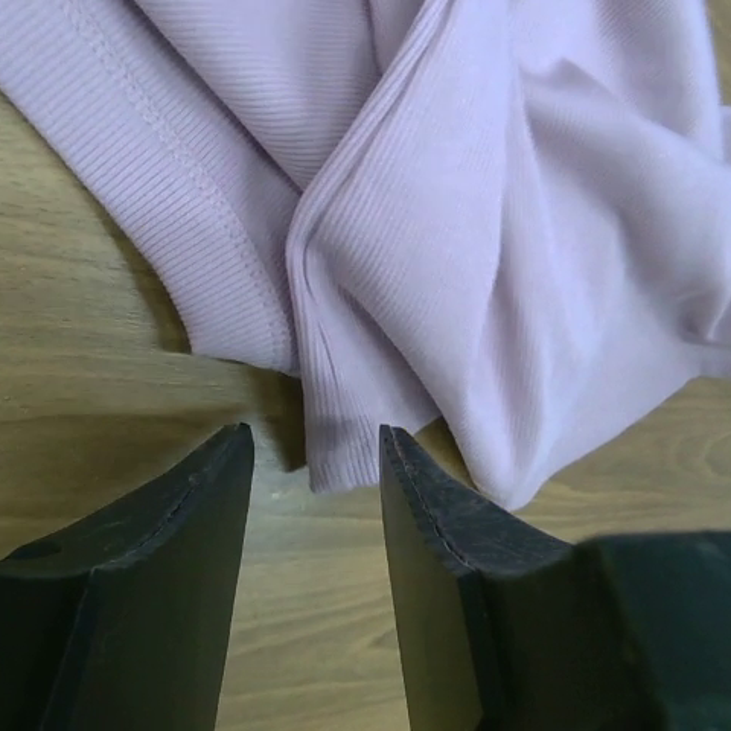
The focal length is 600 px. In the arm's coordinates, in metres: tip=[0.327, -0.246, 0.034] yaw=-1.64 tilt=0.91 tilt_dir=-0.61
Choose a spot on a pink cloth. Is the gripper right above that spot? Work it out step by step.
Pink cloth: pixel (497, 217)
Where the gripper would land: (271, 421)
Error right in the picture ≈ 0.042 m
Error up in the picture ≈ 0.054 m
Picture right, in the arm's axes = (cos(yaw), sin(yaw)) = (cos(-1.64), sin(-1.64)) = (-0.069, -0.998)
Picture up, in the arm's axes = (-sin(yaw), cos(yaw)) = (0.998, -0.069)
Move = error right · picture right + error up · picture up = 0.042 · (-0.069, -0.998) + 0.054 · (0.998, -0.069) = (0.051, -0.046) m
Target = tip + move = (0.327, -0.246) + (0.051, -0.046) = (0.378, -0.292) m
Distance to move = √(0.051² + (-0.046)²) = 0.069 m
Lined up (within 0.02 m)? 0.069 ≥ 0.02, so no
